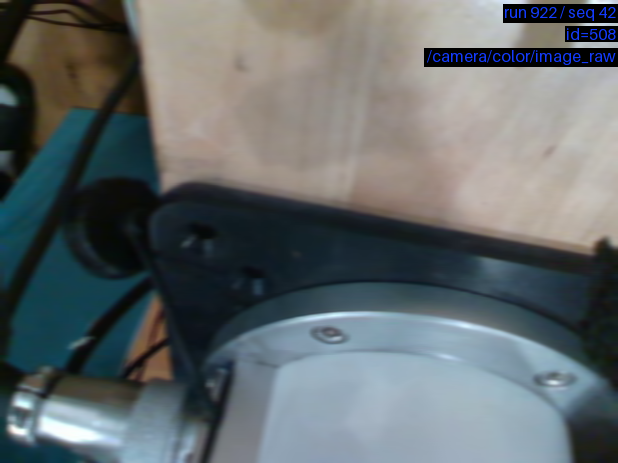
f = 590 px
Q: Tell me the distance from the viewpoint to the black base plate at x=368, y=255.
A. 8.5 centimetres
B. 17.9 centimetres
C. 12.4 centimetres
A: C.
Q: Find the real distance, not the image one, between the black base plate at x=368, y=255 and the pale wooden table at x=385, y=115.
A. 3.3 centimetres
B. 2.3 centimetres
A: A.
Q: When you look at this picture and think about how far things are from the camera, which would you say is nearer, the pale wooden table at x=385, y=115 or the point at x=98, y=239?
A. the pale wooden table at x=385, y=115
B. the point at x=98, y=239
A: A.
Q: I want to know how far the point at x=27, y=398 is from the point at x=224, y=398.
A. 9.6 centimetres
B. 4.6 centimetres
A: B.
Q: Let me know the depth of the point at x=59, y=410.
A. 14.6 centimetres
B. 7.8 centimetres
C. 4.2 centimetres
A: A.
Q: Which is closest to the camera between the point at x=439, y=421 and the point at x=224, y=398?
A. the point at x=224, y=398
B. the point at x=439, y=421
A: B.
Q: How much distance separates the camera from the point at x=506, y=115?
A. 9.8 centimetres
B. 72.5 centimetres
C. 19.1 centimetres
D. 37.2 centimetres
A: A.
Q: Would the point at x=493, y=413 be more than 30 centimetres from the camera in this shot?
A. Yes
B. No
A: B.
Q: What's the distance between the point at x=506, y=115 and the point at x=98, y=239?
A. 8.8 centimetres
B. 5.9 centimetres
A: A.
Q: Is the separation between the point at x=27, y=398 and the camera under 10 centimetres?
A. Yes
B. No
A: B.
